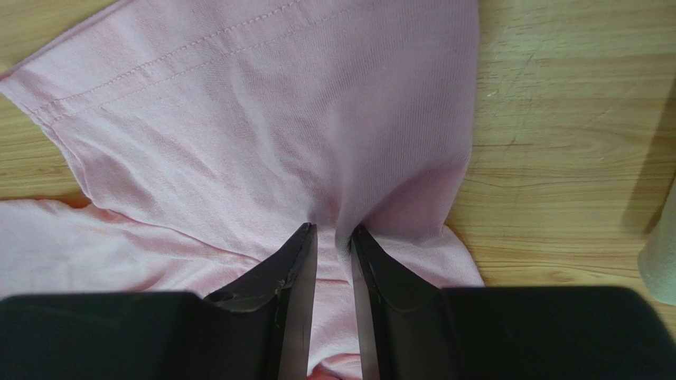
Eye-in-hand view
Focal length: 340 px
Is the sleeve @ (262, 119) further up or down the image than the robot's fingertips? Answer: Up.
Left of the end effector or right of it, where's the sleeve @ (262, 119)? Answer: Left.
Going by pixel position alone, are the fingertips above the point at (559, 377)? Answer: Yes.
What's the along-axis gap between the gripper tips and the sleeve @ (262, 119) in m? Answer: 0.015 m.
